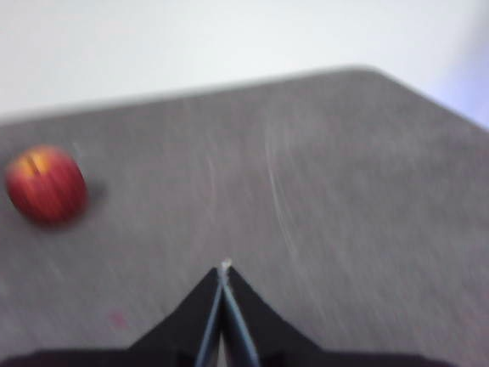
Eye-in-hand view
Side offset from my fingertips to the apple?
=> Left by 17 cm
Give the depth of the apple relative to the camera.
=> About 38 cm
